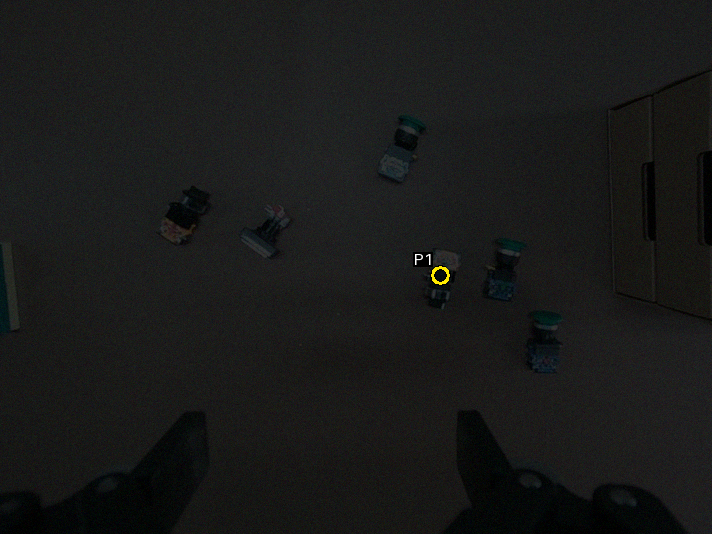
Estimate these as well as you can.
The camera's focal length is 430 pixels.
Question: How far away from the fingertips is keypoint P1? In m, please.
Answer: 0.413

